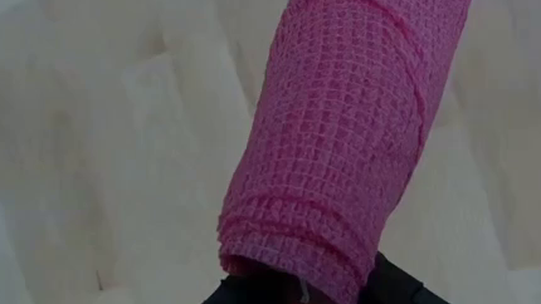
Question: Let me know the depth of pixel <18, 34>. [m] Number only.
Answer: 0.314

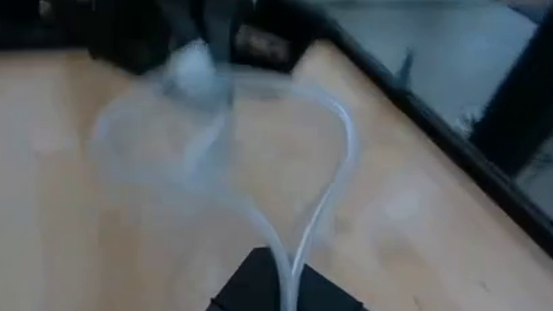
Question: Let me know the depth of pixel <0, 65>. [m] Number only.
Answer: 0.484

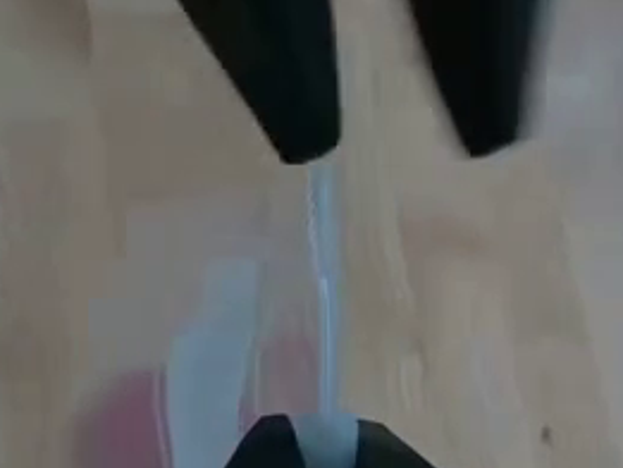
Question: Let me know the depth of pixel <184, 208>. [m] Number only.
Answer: 0.326

